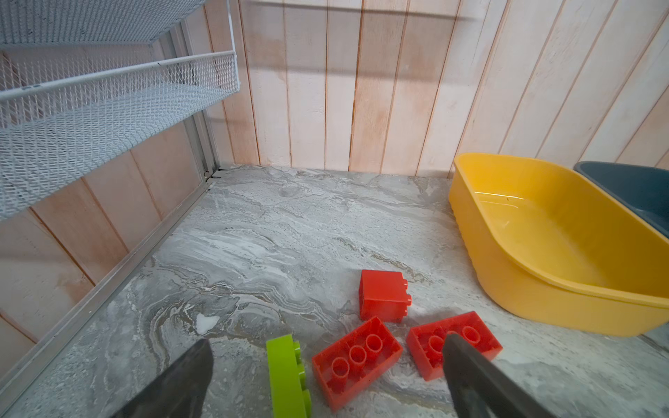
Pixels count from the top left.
I need to point straight at the lime green lego at (291, 399). How much left/right, how much up/down? Report lengths in centimeters. Answer in a sentence. Along its own axes, the gripper should go toward the lime green lego at (291, 399) by 2.3 centimeters to the left and 7.6 centimeters down.
The yellow tub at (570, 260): nearer than 10 centimeters to the end effector's fingertips? (yes/no) No
How far is it, along the gripper's heading, from the fingertips to the red lego at (351, 363)? Report lengths in centimeters. Answer in a sentence. Along where the gripper points, the separation between its tips and the red lego at (351, 363) is 4.6 centimeters.
